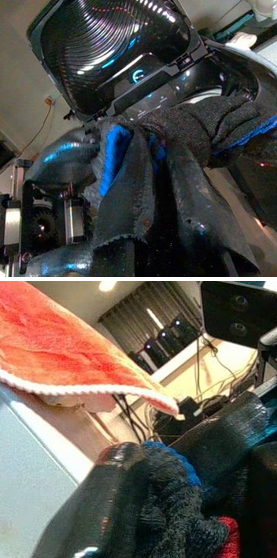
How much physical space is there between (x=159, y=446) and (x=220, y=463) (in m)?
0.020

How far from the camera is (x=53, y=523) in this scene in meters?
0.067

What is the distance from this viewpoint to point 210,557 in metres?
0.081

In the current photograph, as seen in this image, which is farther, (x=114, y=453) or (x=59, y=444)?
(x=59, y=444)

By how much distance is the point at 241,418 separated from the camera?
9.7 centimetres

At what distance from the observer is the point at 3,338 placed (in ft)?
1.175

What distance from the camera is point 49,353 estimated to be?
37.6 centimetres

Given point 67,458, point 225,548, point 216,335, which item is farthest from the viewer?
point 67,458

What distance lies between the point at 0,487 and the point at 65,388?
0.401 ft

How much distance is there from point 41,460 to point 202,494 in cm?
27.0

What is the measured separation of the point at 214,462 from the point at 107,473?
0.114 ft

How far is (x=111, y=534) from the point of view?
6.1 centimetres

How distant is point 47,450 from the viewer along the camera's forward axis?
333 mm

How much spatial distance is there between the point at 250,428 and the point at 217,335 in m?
0.084

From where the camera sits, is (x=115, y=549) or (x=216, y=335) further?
(x=216, y=335)

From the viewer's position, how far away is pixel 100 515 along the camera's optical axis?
0.208 feet

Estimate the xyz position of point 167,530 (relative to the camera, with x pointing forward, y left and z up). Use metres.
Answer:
(0.077, -0.007, -0.027)

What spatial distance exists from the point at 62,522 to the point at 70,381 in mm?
320

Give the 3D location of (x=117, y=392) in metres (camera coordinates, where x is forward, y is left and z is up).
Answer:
(0.383, 0.023, 0.031)

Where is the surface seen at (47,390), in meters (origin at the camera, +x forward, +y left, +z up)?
(0.353, 0.097, 0.030)

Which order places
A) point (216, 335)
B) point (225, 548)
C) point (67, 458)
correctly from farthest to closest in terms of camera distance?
point (67, 458), point (216, 335), point (225, 548)

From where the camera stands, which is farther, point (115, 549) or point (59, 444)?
point (59, 444)

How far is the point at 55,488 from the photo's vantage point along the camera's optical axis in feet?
1.089
